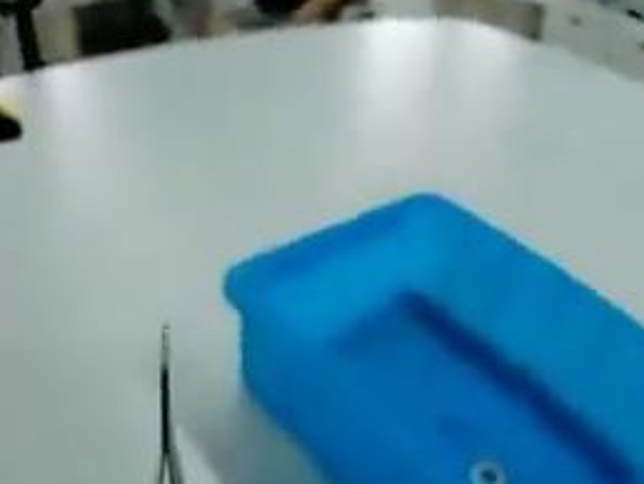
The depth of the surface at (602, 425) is 19.8 centimetres.
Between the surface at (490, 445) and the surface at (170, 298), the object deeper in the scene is the surface at (170, 298).
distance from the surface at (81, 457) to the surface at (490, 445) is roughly 16.1 centimetres
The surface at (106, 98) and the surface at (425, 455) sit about 49.9 centimetres from each other.
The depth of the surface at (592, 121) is 59.9 centimetres.
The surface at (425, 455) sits 13.7 centimetres from the camera.
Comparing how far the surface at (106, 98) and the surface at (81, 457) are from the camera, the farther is the surface at (106, 98).
